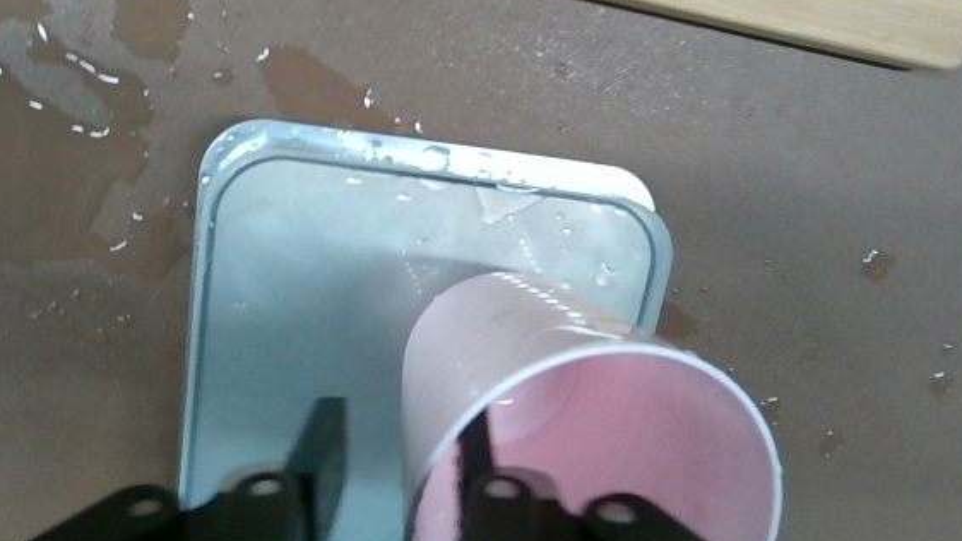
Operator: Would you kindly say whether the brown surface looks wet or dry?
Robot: Wet, with scattered water
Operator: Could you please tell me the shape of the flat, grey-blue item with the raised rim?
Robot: Rectangle with rounded corners
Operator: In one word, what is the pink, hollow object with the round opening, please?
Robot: Cup
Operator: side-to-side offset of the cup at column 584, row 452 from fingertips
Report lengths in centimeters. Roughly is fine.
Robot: Right by 5 cm.
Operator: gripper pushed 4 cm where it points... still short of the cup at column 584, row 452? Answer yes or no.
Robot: No.
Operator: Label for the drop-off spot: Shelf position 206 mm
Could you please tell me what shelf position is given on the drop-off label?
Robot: 206 mm
